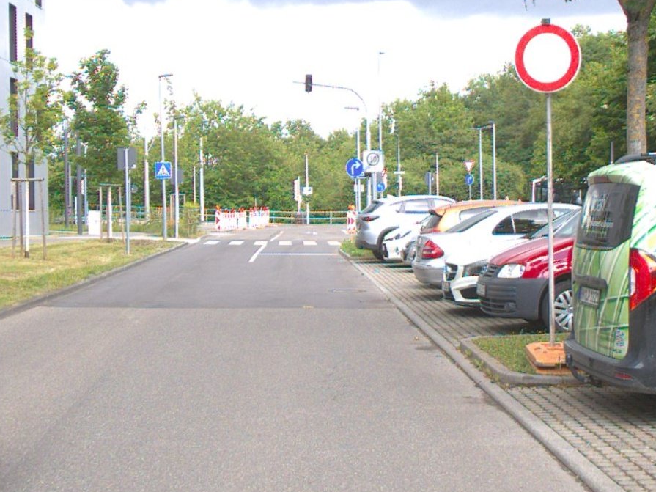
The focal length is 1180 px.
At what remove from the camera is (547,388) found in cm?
1002

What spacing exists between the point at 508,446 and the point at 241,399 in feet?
8.50

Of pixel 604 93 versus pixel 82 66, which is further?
pixel 82 66

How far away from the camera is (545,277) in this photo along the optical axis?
13.4 meters

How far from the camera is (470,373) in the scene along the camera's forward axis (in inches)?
445

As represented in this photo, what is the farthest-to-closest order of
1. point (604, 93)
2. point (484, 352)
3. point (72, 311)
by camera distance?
point (604, 93) → point (72, 311) → point (484, 352)

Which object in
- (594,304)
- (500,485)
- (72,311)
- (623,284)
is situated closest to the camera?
(500,485)

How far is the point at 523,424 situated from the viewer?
29.0 ft

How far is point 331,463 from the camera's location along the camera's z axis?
737 centimetres

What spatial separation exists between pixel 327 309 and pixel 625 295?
33.5ft

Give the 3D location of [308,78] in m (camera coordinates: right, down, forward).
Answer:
(-0.70, -5.80, 42.69)

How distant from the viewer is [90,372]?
36.3 feet

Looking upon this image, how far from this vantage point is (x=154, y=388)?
10.2 metres

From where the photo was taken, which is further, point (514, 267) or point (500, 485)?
point (514, 267)

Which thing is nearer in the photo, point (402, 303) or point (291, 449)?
point (291, 449)

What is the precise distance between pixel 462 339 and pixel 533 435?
5306 mm

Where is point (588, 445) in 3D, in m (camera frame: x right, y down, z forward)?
(1.68, 1.23, 7.72)

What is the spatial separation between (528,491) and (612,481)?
19.1 inches

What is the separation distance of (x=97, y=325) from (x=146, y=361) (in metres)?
3.71

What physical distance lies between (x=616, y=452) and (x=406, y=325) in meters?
8.19

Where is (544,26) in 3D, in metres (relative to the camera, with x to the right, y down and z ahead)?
(1.93, -1.86, 10.53)

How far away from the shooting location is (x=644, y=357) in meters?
7.99

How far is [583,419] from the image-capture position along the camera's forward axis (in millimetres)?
8567
